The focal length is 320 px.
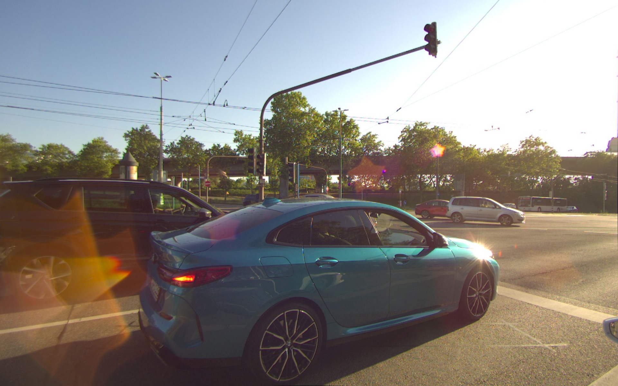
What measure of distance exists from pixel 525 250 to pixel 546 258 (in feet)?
3.12

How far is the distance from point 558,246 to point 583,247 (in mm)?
640

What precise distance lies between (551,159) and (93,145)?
110m

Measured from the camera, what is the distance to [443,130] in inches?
3148

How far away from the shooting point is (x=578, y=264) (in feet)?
23.5

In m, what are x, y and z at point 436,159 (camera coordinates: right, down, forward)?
(26.40, -7.38, 66.94)

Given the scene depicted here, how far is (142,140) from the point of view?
68.2 m

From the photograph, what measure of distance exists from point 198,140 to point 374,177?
1691 inches

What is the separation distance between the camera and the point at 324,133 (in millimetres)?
52736

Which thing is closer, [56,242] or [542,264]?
[56,242]

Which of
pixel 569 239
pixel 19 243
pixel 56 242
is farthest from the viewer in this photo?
pixel 569 239

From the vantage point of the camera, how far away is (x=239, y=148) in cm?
5407

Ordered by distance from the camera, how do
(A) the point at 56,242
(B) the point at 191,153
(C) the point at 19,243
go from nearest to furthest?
(C) the point at 19,243 < (A) the point at 56,242 < (B) the point at 191,153

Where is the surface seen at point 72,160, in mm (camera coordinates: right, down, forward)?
(-60079, -8560, 79657)

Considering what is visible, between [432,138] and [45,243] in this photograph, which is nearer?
[45,243]

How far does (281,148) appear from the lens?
51.8 meters

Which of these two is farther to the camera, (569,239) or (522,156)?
(522,156)

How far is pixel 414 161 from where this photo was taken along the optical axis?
68241 millimetres

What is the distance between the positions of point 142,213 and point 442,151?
226ft

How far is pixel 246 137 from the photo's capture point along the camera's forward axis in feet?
178

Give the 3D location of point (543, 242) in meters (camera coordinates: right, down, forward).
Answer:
(7.73, 1.52, 10.54)

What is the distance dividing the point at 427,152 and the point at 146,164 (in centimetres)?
6092

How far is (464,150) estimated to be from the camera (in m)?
69.8
